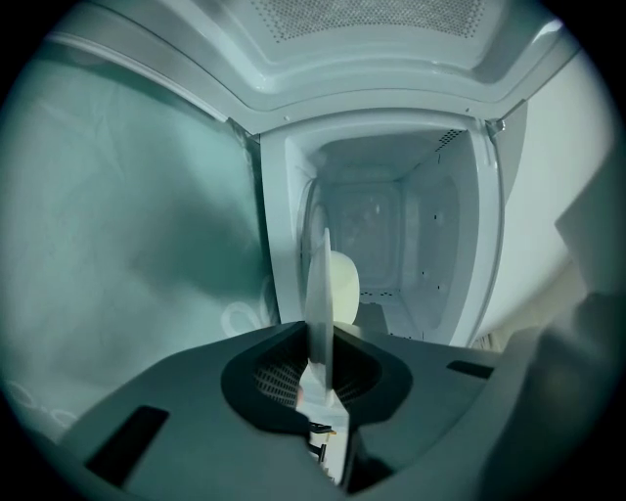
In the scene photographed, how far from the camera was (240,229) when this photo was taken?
0.138 meters

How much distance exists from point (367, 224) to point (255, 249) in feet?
0.972

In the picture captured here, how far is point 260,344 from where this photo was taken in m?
0.063

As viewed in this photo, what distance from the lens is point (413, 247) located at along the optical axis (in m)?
0.292

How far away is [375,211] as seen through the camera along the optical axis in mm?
352

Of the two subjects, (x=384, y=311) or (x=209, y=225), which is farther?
(x=384, y=311)

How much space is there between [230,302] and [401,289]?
379 millimetres

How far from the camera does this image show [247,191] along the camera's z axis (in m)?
0.145

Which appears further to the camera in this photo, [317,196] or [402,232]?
[402,232]

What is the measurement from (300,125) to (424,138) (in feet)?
0.426

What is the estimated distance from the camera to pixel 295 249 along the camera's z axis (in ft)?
0.494

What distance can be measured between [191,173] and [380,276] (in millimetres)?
424

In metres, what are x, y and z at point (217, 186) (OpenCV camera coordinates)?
(-0.081, -0.055, 0.108)

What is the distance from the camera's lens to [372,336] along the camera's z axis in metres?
0.070

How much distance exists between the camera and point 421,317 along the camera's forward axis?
0.722 feet

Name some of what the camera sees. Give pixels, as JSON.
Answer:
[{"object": "dish", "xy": [320, 284]}, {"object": "food", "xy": [342, 288]}]

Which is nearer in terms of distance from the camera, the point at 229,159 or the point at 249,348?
the point at 249,348

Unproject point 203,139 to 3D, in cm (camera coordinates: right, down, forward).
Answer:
(-8.7, -8.9, 8.5)
